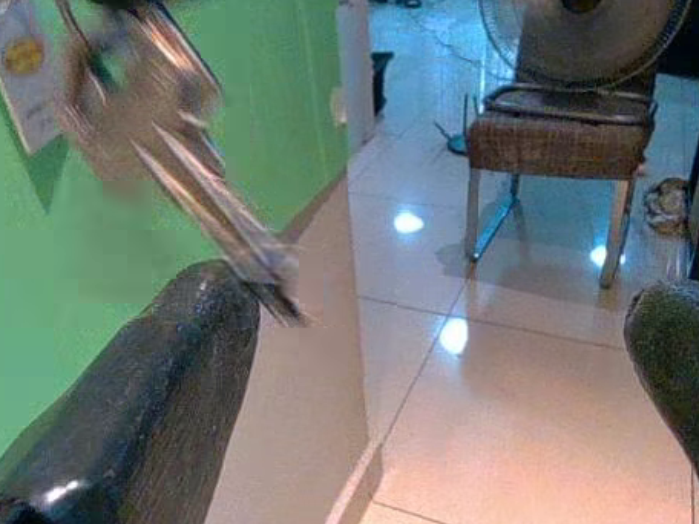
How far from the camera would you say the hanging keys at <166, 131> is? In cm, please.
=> 9.6
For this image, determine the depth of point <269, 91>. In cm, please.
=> 56.8
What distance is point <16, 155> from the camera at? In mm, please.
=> 348
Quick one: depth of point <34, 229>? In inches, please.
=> 14.4
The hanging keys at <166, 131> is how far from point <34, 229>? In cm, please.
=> 30.9
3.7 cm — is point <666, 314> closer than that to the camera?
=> no
